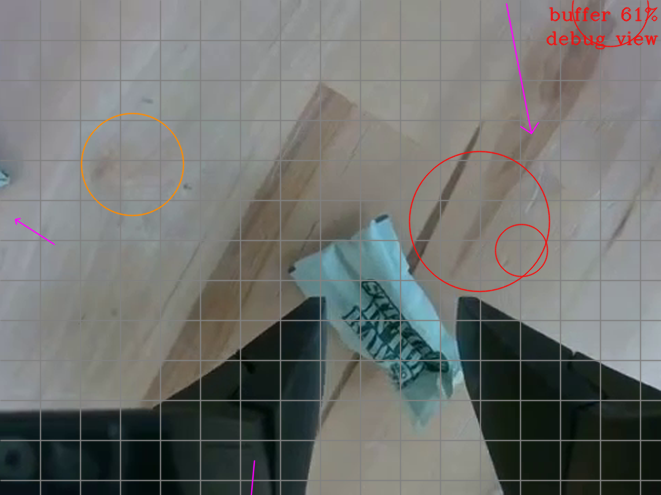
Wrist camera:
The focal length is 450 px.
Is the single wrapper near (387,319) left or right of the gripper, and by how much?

Just about 0.3 centimeters left.

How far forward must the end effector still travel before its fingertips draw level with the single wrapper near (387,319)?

0.7 centimeters more.

